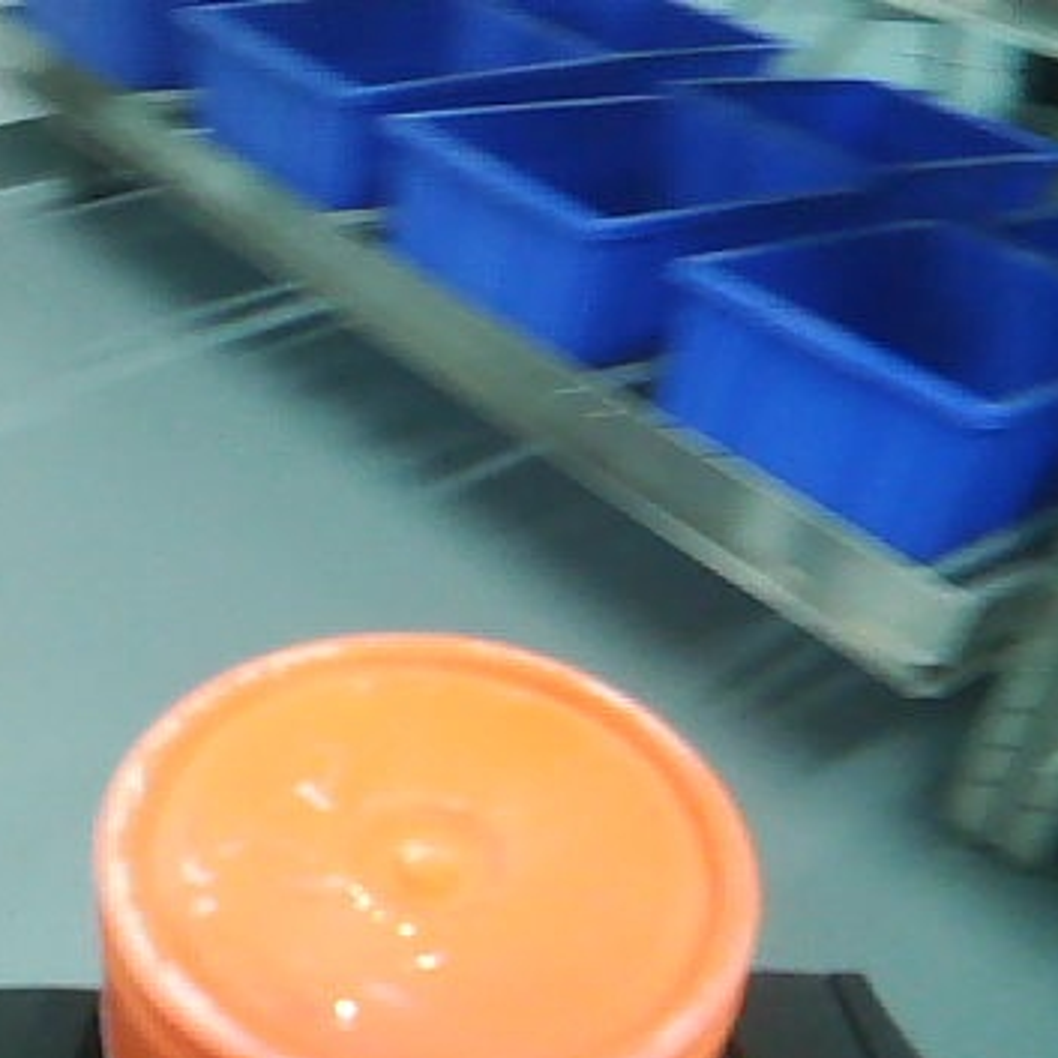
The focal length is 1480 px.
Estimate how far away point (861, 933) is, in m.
1.456
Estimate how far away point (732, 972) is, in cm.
10.1
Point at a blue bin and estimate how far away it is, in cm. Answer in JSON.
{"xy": [546, 232], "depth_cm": 154.3}
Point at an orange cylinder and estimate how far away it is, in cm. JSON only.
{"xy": [427, 897], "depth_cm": 10.3}
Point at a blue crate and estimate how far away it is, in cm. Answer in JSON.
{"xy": [906, 412], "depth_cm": 131.5}
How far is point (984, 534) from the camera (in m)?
1.410
